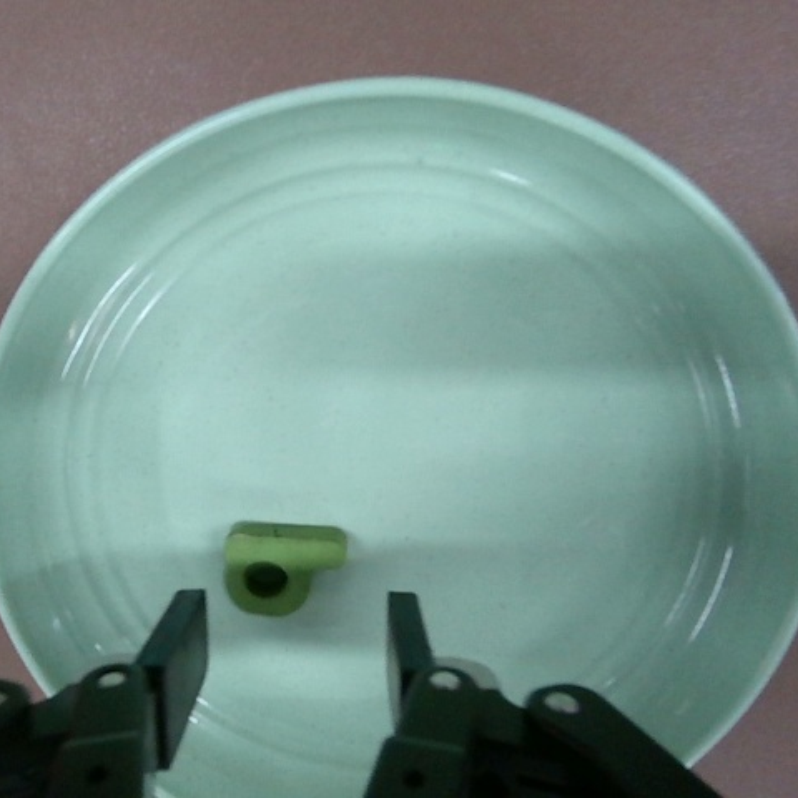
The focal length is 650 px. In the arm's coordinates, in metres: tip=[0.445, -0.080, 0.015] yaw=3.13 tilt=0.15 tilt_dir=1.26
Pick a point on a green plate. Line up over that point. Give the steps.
Green plate: at (463, 331)
Where the gripper would land: (301, 607)
Error right in the picture ≈ 0.043 m
Error up in the picture ≈ 0.080 m
Picture right, in the arm's axes = (cos(yaw), sin(yaw)) = (cos(3.13), sin(3.13)) = (-1.000, 0.012)
Picture up, in the arm's axes = (-sin(yaw), cos(yaw)) = (-0.012, -1.000)
Move = error right × picture right + error up × picture up = 0.043 × (-1.000, 0.012) + 0.080 × (-0.012, -1.000) = (-0.044, -0.079) m
New position = tip + move = (0.445, -0.080) + (-0.044, -0.079) = (0.401, -0.159) m
Distance to move = √((-0.044)² + (-0.079)²) = 0.090 m
Lined up already (within 0.02 m)? 0.090 ≥ 0.02, so no
